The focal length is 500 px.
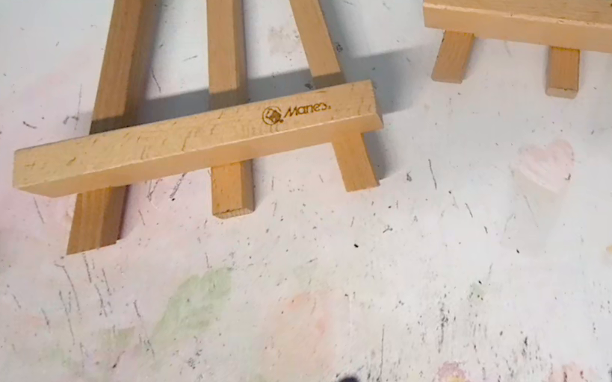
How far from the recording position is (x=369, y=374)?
0.30 metres

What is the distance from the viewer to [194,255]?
13.75 inches

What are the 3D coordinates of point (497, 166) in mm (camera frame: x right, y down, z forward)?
(121, -13, 305)

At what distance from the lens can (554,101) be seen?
0.30 metres

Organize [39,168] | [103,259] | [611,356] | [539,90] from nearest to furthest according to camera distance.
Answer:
1. [611,356]
2. [539,90]
3. [39,168]
4. [103,259]

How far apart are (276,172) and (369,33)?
0.11 metres

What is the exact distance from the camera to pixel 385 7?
35.4 cm

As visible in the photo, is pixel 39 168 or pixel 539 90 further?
pixel 39 168

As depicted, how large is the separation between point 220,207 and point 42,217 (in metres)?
0.12

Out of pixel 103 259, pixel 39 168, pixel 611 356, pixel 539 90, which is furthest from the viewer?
pixel 103 259

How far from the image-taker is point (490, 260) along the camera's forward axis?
0.29 meters

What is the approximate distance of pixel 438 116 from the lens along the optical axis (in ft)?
1.06

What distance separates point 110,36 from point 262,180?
0.13m

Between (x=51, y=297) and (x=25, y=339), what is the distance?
0.89 inches

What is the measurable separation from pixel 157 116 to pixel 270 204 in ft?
0.33

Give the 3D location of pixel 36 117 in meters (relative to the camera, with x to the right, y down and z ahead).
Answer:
(-0.165, -0.050, 0.403)

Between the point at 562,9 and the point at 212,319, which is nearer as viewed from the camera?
the point at 562,9

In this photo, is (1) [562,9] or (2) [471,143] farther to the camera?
(2) [471,143]

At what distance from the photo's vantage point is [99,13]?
1.356 feet

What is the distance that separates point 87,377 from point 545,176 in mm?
283

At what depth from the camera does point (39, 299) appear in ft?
1.21

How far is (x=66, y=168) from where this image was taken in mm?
328

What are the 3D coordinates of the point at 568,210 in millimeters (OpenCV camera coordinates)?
(160, 14, 286)
